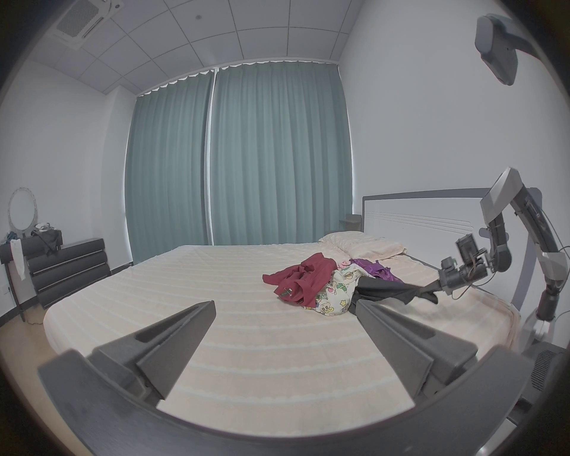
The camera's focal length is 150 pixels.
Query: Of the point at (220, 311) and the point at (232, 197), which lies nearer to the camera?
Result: The point at (220, 311).
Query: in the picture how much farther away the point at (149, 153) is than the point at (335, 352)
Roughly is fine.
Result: Approx. 1.3 meters.
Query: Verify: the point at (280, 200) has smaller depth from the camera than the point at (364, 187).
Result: No.
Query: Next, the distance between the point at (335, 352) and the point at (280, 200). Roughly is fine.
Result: Approx. 1.6 meters.
